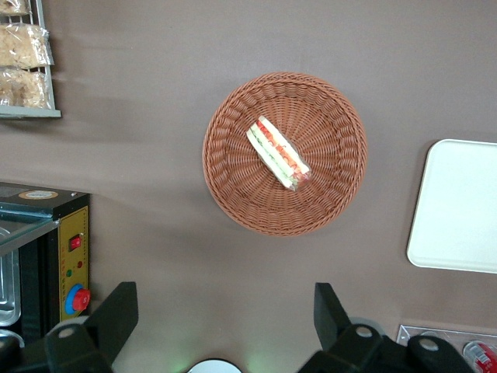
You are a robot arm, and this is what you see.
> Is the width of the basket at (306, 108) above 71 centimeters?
no
